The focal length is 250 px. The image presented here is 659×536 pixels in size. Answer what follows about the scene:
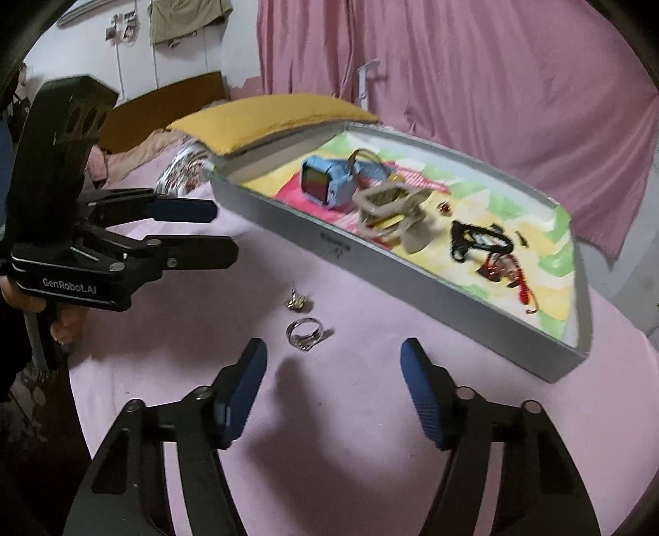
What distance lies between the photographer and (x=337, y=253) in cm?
16.7

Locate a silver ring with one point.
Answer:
[307, 331]

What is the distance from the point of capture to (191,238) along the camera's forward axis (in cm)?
11.6

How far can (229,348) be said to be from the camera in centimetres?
13.9

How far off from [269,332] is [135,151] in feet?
7.162

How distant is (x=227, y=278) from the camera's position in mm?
176

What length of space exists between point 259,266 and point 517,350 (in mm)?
185

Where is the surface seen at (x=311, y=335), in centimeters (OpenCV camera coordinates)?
(-1.2, 3.3, 14.3)

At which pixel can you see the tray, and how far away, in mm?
[412, 285], 142 mm

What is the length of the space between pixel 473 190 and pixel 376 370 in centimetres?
26.0

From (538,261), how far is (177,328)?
313 mm

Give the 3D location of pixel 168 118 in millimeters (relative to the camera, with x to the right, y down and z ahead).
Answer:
(-1477, -1453, 1597)

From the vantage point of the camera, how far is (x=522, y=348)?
0.113m

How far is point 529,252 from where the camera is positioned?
0.194 meters

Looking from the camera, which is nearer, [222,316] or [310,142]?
[222,316]

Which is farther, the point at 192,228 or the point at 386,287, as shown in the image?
the point at 192,228

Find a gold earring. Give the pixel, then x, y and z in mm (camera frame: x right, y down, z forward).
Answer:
[297, 302], at (-21, 15, 156)

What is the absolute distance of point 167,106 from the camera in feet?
4.997

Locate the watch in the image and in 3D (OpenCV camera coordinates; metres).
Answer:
(325, 184), at (-0.005, -0.079, 0.206)

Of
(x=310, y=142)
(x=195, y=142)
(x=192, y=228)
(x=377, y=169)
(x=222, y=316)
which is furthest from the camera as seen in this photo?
(x=195, y=142)

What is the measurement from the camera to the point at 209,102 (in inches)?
72.30
